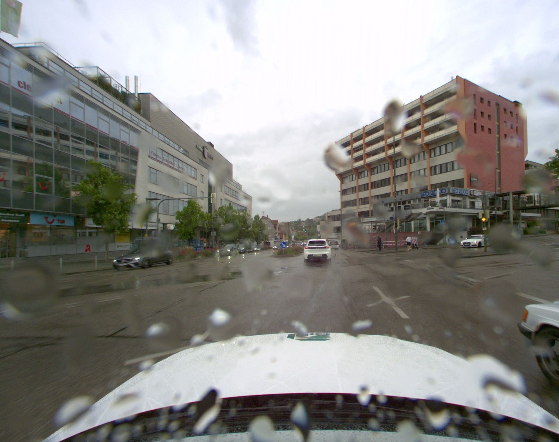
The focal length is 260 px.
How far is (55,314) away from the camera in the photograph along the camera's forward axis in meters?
6.16

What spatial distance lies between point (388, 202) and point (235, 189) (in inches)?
1778

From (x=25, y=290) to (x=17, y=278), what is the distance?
25.5 feet

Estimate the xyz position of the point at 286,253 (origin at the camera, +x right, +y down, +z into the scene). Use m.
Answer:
(0.73, 2.84, 22.81)

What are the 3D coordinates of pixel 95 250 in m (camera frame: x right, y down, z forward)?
(-20.91, 3.47, 32.32)

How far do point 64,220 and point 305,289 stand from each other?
94.6ft

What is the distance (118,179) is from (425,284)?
29.4 m

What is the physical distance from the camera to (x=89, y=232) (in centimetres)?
3252

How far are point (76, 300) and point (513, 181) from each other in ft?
239

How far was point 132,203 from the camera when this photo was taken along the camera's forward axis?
30.0 m

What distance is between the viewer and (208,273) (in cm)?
1232

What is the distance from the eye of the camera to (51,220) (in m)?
25.8

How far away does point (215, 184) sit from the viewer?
66101 mm

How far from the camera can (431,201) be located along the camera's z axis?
48505 millimetres

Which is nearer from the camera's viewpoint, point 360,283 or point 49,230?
point 360,283

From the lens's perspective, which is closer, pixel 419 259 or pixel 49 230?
pixel 419 259

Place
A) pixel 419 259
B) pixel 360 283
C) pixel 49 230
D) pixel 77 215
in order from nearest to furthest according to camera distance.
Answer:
pixel 360 283 → pixel 419 259 → pixel 49 230 → pixel 77 215

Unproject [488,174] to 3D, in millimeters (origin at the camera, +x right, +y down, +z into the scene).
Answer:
(41477, -9025, 48321)

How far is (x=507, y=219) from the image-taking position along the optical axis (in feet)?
166

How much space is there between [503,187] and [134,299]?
2653 inches

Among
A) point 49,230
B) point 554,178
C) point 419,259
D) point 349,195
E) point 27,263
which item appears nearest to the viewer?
point 419,259

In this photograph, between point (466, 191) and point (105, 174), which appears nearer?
point (105, 174)

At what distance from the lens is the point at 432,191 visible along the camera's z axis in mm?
45430
